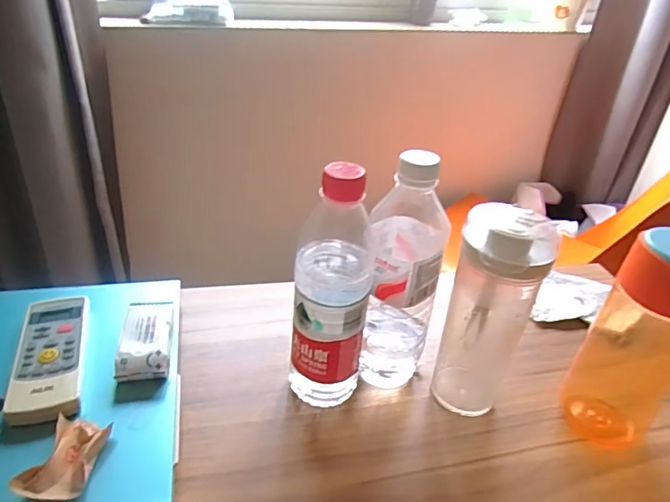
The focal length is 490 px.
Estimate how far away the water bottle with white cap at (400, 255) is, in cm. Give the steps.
Edge pixels: (415, 149), (398, 388)
True size ≈ 21.2 cm
Size in pixels = √((415 − 398)² + (388 − 149)²) = 240 px
Depth = focal length × true size / size in pixels = 490 × 21.2 / 240 = 43.3 cm
